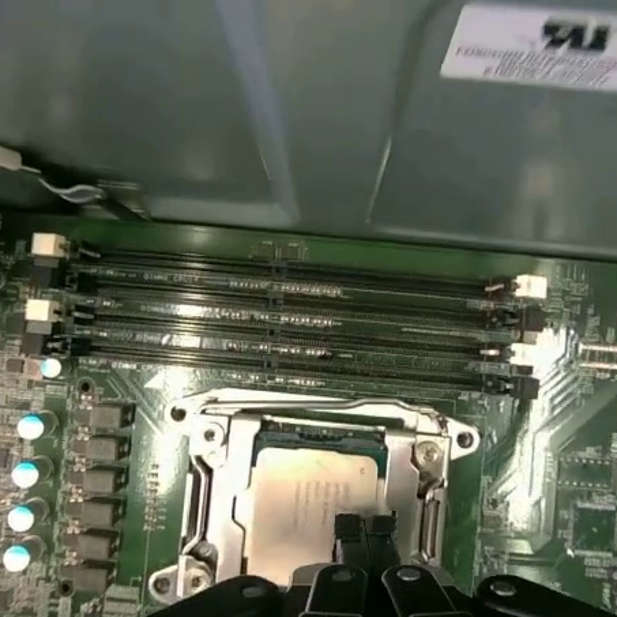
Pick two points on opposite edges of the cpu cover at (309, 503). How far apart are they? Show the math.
True size ≈ 8.3 cm
Edge pixels: (184, 496), (447, 512)
Apparent size = √((447 − 184)² + (512 − 496)²) = 263 px
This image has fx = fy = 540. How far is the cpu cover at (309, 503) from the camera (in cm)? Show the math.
Depth = focal length × true size / apparent size = 540 × 8.3 / 263 = 17.0 cm
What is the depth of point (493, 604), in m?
0.103
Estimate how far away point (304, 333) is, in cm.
17.7
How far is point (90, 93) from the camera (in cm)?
10.0
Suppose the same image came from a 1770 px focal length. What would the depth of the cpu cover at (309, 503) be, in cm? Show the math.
Depth = focal length × true size / apparent size = 1770 × 8.3 / 263 = 55.9 cm
